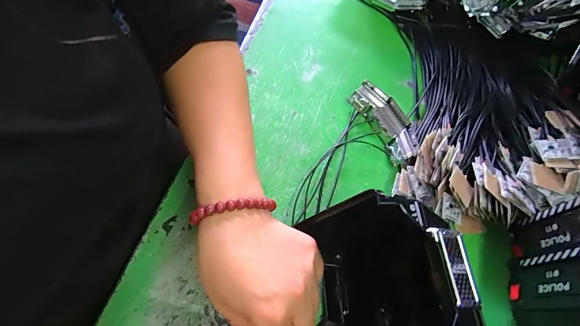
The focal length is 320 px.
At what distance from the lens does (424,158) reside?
0.333 m

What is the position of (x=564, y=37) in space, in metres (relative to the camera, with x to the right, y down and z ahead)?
(0.377, -0.173, 0.439)

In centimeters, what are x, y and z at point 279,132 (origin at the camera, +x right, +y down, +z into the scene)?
(-1.2, -3.5, 36.2)

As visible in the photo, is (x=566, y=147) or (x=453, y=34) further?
(x=453, y=34)

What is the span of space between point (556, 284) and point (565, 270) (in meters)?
0.013

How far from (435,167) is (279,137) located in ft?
0.545

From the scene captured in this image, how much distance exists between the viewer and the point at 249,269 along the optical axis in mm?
223

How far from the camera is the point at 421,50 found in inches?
16.97

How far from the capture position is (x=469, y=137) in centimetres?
35.0

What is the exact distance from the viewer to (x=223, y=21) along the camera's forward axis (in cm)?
30.6

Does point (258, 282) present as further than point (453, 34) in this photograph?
No

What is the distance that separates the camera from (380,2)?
459 mm

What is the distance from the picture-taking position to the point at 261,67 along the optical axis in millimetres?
397

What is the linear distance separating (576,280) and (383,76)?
0.907ft

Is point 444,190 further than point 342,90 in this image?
No

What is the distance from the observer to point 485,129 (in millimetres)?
357

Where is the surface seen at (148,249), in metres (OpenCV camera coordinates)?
(-0.128, 0.078, 0.298)

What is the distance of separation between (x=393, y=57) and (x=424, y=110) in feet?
0.298

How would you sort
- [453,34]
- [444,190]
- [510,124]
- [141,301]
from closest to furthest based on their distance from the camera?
[141,301] → [444,190] → [510,124] → [453,34]

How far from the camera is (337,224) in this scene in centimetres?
28.9

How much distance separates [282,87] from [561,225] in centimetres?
29.7

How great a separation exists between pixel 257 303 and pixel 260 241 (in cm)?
4.1

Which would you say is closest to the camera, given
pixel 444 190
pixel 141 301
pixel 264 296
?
pixel 264 296
